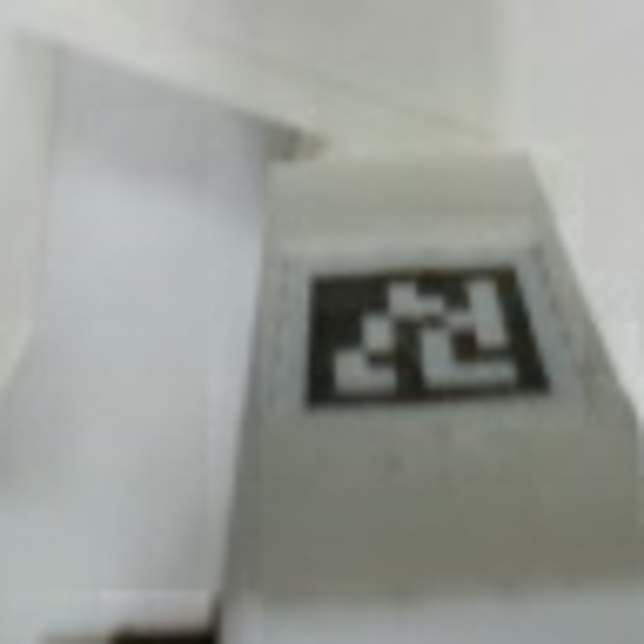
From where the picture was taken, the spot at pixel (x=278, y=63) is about 13.1 cm away.
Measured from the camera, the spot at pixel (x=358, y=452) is 7.7 cm away.
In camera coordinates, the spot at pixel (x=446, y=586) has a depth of 6.7 cm.
